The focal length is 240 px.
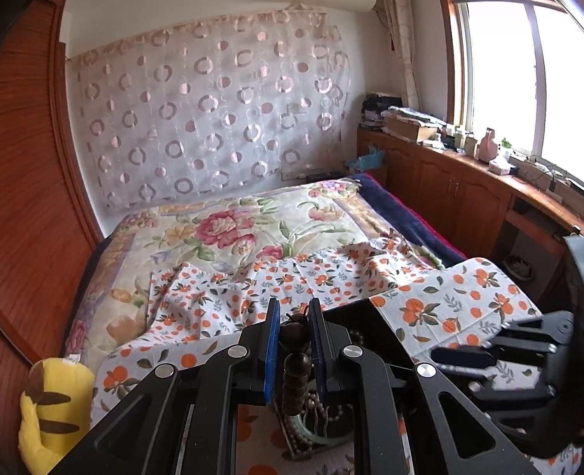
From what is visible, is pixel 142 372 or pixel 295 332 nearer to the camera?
pixel 295 332

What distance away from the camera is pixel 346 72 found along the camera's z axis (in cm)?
170.3

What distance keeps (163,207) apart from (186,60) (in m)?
1.17

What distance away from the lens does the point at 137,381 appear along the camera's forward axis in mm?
210

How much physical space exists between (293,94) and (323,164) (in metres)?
0.68

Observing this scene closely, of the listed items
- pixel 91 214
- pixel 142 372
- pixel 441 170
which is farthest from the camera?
pixel 91 214

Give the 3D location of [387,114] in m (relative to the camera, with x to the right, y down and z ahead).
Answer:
(0.764, -1.007, 1.649)

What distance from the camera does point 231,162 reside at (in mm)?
1867

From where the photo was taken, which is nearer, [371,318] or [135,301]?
[371,318]

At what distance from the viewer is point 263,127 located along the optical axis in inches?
70.68

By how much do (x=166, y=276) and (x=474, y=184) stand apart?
157.7cm

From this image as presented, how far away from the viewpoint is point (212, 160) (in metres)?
1.80

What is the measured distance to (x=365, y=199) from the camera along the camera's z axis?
3.962 ft

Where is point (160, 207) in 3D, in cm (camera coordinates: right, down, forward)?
(-73.9, -17.6, 119.9)

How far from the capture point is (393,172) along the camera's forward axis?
5.715ft

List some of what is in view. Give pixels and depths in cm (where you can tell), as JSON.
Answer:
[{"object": "floral bedspread", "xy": [233, 234], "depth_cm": 98.1}, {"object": "box", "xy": [357, 320], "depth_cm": 24.9}, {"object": "brown wooden bead bracelet", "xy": [294, 365]}, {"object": "yellow plush toy", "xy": [50, 405]}]

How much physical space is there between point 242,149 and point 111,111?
1187mm

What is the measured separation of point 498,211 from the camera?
3.035 ft
